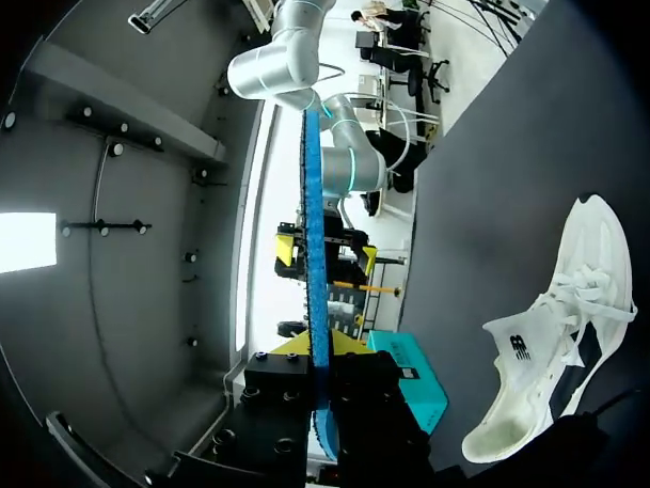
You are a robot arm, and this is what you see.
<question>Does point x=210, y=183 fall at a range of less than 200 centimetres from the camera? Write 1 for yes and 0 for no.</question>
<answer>0</answer>
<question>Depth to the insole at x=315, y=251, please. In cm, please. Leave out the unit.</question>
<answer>7.7</answer>
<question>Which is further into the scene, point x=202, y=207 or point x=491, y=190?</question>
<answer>point x=202, y=207</answer>
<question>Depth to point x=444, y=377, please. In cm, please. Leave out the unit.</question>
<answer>40.7</answer>
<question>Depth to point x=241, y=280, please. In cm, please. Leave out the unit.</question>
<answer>314.6</answer>
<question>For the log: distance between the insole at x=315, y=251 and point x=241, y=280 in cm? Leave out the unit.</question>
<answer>334.7</answer>
